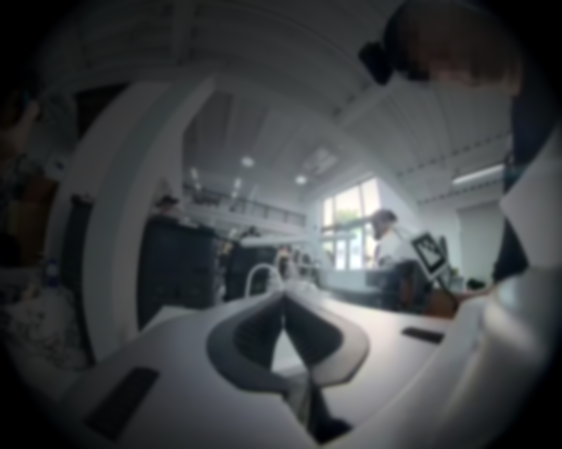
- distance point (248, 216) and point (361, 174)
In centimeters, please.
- 520 cm
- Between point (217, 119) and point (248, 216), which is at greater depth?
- point (248, 216)
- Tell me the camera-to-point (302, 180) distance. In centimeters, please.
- 633 cm
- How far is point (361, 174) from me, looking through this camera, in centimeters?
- 475 cm
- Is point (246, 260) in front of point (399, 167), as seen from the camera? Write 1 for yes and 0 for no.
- 1
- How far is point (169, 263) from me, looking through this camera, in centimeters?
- 68 cm
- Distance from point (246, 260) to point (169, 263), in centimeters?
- 67 cm
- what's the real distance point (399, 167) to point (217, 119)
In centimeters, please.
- 575 cm
